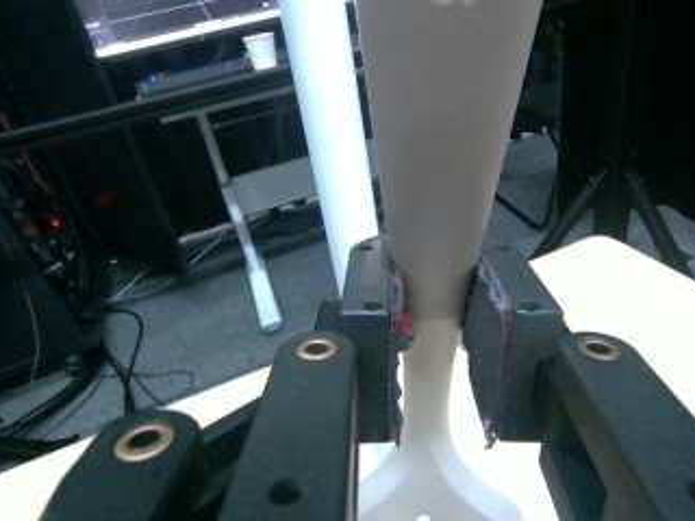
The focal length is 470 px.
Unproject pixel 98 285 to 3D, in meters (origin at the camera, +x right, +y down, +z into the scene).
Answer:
(-0.947, 0.096, 1.886)

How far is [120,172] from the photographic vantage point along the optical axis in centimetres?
164.3

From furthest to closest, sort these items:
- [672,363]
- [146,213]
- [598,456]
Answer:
[146,213] > [672,363] > [598,456]

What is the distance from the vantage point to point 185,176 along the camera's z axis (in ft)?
6.86

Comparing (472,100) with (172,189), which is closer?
(472,100)

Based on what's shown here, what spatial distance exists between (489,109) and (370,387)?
0.160ft

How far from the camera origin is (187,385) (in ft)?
4.68

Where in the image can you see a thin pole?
[329, 131]

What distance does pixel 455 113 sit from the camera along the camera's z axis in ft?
0.20

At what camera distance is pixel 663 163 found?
1379 mm

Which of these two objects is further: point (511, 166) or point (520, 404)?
point (511, 166)

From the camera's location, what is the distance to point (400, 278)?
0.09 metres

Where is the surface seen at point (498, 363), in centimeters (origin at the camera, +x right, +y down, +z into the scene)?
(2.6, 1.8, 8.0)

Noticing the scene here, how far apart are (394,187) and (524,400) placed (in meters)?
0.04

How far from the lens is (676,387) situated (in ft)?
1.29

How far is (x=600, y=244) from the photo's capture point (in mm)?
594

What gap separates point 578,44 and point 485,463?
1.26 meters

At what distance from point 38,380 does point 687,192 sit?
208.8cm
